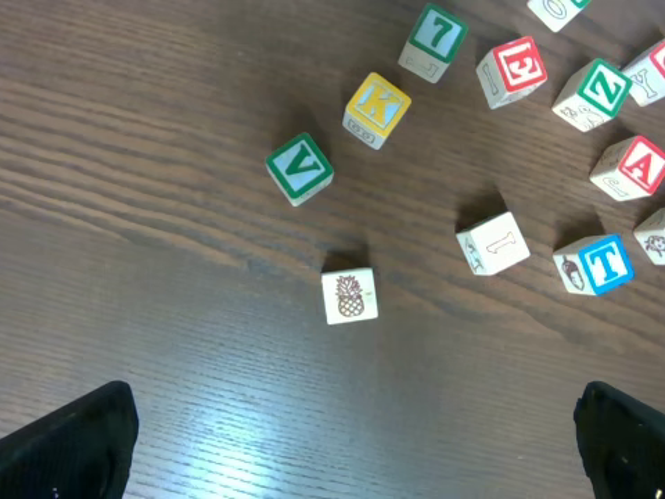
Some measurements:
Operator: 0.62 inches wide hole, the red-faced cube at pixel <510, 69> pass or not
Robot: No
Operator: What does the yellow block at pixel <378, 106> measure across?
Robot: 1.2 inches
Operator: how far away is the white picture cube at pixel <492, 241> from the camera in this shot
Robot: 10.8 inches
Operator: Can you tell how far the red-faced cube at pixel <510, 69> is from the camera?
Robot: 11.0 inches
